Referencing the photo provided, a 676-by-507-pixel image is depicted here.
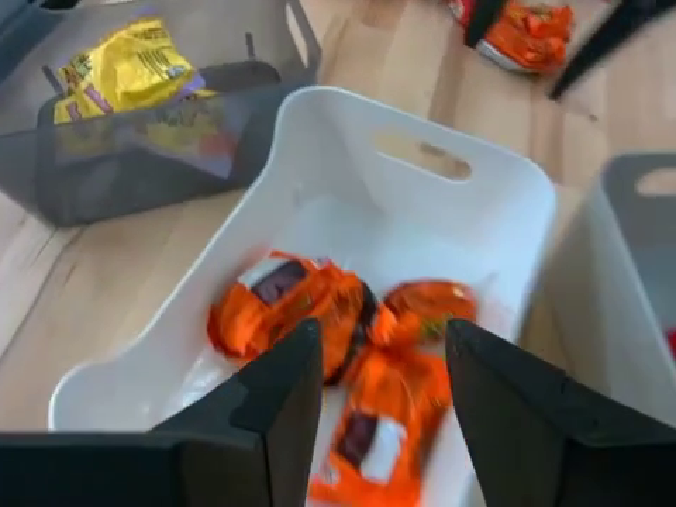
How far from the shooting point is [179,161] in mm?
258

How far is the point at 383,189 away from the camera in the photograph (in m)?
0.27

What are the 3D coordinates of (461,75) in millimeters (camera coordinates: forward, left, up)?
(361, -98, 141)

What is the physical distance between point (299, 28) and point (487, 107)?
157mm

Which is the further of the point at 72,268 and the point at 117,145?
the point at 72,268

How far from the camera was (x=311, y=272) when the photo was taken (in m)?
0.24

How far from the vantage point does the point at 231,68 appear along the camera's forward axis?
0.35 metres

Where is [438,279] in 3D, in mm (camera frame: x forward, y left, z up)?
(253, -56, -15)

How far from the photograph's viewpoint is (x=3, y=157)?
0.723 feet

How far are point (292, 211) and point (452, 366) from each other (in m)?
0.19

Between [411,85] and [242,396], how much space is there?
0.33m

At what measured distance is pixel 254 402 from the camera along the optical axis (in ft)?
0.22

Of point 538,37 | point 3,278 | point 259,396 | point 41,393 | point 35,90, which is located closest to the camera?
point 259,396

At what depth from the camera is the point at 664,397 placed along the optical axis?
166 mm

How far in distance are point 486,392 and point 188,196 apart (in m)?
0.25

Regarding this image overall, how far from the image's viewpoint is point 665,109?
0.35 meters

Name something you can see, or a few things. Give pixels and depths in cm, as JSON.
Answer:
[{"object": "orange candy", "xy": [300, 302], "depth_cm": 23.6}, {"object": "white tray", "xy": [510, 211], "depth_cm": 22.9}]

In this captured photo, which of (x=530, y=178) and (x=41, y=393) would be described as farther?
(x=41, y=393)
